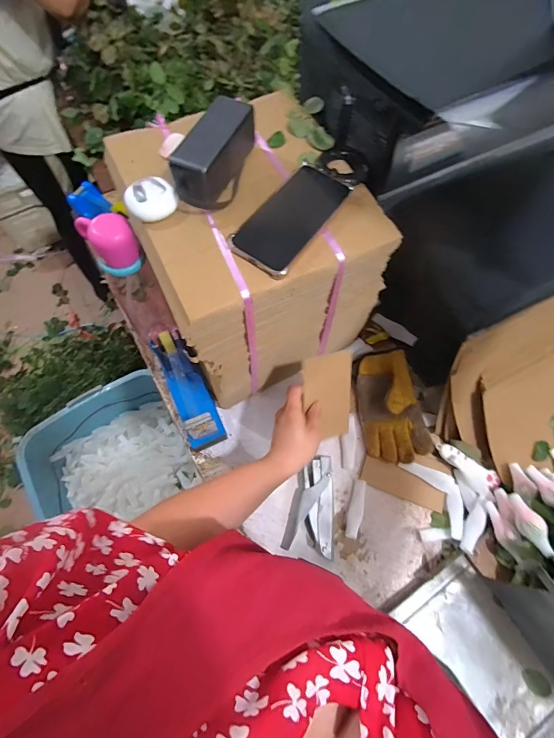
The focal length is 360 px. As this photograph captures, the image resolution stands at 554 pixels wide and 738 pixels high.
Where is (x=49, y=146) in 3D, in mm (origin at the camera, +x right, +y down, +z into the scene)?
(-674, -658, 1071)

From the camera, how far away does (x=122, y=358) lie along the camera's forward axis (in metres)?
1.446

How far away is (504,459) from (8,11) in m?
1.411

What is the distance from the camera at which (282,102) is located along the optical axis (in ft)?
1.730

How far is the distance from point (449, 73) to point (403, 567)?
78.1 centimetres

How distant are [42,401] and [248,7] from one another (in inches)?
57.83

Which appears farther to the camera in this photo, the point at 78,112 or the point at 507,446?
the point at 78,112

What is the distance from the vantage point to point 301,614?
25.4cm

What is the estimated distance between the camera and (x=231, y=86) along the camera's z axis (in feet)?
2.907

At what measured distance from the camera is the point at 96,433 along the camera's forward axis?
124.8cm

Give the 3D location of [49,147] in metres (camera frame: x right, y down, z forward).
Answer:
(-0.673, -0.656, 1.073)

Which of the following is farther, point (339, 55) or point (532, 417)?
point (532, 417)

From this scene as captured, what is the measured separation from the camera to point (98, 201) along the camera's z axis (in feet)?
2.530

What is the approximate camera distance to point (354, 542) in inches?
22.53

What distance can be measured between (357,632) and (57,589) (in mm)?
195

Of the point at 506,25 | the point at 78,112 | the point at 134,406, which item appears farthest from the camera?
the point at 134,406

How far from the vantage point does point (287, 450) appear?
0.475 metres

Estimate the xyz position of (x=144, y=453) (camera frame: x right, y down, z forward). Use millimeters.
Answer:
(-436, 278, 1191)

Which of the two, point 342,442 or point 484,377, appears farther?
point 342,442

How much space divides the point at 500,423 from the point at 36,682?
0.633m

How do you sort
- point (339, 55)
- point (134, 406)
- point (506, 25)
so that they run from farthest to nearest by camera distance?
1. point (134, 406)
2. point (506, 25)
3. point (339, 55)

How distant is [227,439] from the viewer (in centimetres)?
62.6

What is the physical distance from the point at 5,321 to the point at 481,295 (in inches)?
82.20
